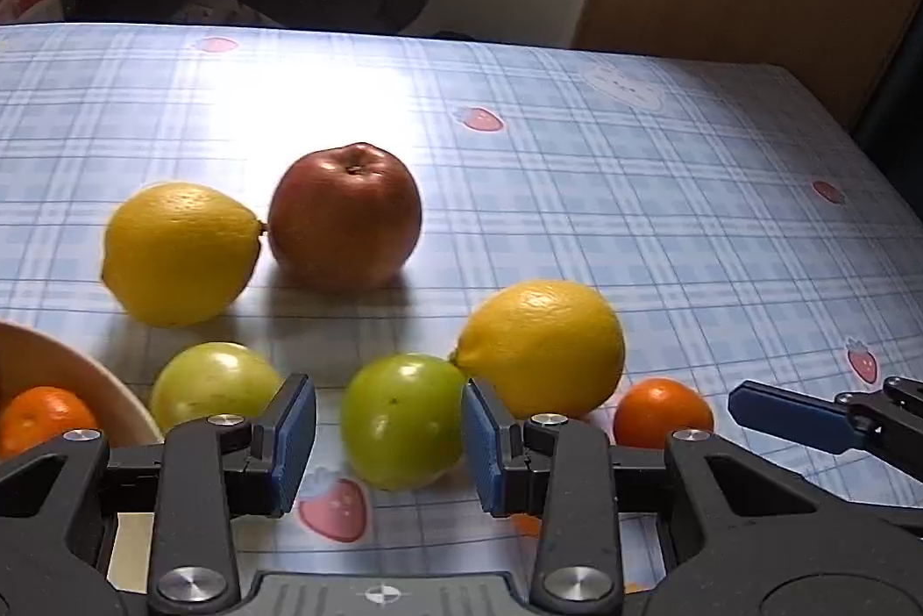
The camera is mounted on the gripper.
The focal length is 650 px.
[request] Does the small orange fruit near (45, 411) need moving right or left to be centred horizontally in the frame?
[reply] right
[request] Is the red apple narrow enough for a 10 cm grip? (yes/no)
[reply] yes
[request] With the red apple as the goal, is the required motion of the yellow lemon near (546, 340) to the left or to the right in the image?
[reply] left
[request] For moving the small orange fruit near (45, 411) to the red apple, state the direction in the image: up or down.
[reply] up
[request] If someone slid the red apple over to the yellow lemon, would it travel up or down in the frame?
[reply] down
